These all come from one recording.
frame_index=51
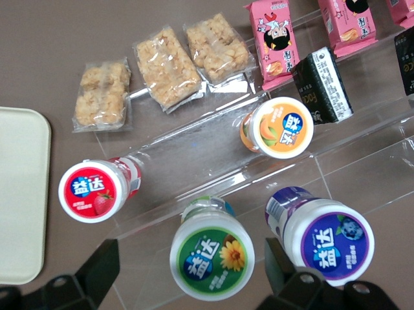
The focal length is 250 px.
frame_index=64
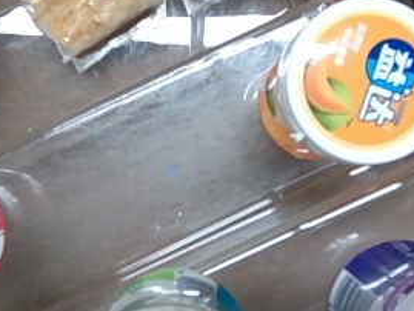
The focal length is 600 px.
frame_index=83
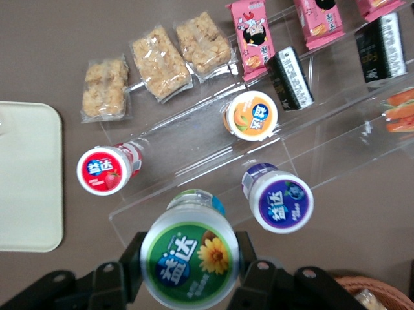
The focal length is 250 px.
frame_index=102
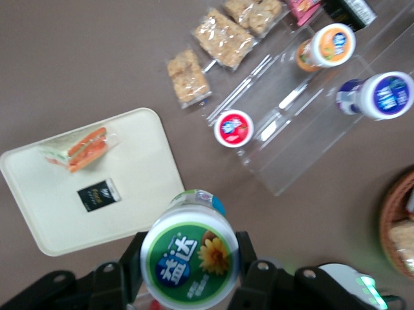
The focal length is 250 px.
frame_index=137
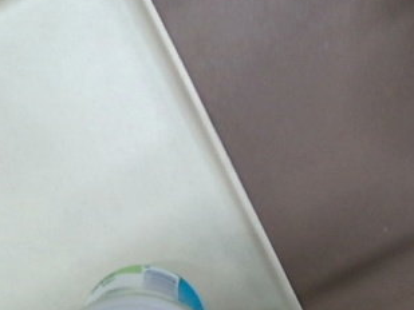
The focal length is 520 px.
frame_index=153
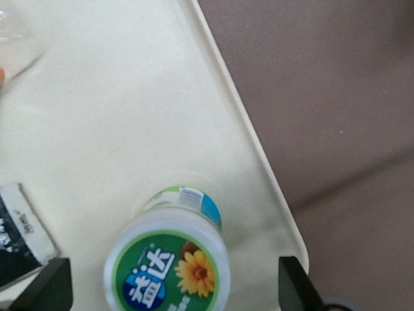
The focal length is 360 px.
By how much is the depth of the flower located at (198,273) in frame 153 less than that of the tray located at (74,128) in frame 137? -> 0.089 m
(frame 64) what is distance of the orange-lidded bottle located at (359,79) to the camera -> roughly 0.193 m
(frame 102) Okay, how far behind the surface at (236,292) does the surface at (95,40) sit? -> roughly 0.421 m
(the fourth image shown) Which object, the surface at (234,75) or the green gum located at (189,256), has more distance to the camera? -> the surface at (234,75)
